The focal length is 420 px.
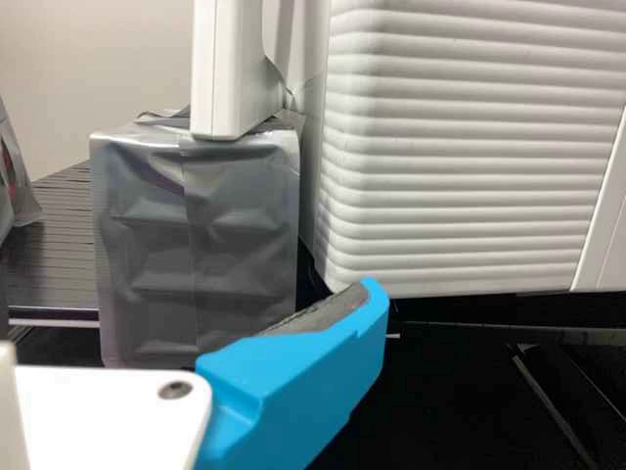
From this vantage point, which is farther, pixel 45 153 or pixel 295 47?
pixel 45 153

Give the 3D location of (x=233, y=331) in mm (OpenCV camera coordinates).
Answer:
(-42, 51, 225)

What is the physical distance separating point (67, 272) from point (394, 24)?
0.324 meters

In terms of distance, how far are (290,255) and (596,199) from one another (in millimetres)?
149

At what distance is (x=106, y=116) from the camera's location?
92.7 centimetres

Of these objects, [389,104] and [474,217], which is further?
[474,217]

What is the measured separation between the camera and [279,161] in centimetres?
18.6

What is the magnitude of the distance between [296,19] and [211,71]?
0.120 m

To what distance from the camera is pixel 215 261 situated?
0.678ft

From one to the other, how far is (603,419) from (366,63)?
0.448 meters

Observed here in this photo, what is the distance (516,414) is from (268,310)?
34.8cm

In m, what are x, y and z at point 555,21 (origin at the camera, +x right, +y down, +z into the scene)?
(0.096, -0.085, 0.171)

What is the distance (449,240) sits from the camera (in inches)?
7.88

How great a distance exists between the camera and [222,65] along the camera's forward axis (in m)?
0.170

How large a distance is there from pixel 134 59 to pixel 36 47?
20.8cm

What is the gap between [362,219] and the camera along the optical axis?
190 millimetres

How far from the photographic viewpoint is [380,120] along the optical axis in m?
0.176

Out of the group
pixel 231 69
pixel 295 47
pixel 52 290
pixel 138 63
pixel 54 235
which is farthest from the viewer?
pixel 138 63

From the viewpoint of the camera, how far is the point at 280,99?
290mm

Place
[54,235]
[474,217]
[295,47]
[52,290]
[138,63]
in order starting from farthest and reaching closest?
[138,63], [54,235], [52,290], [295,47], [474,217]

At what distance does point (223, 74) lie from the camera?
17.0cm

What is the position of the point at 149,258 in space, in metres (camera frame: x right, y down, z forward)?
(-0.078, 0.011, 0.203)
